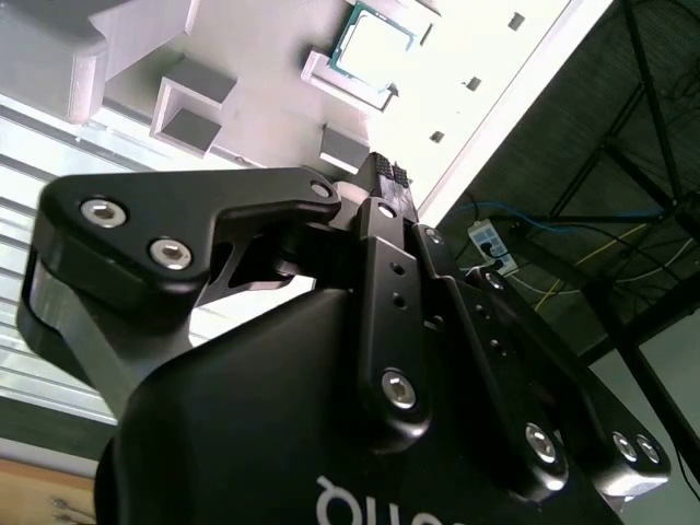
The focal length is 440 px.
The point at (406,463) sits 7 centimetres from the camera.
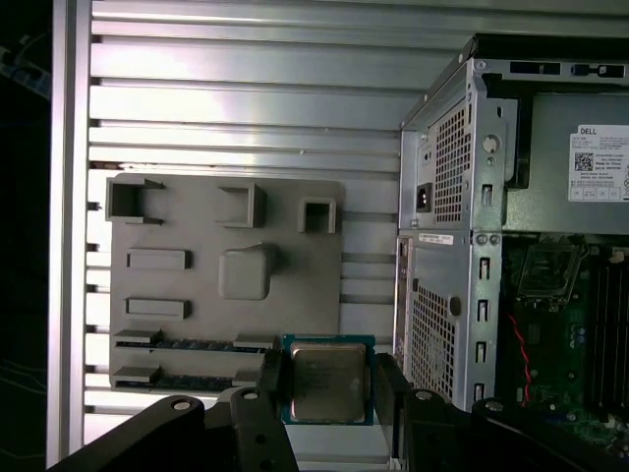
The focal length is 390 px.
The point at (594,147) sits 21 centimetres from the camera.
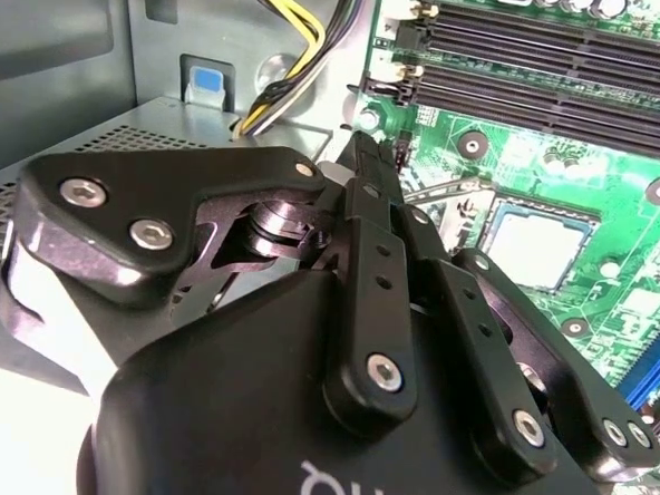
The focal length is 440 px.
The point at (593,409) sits 9 centimetres from the camera.
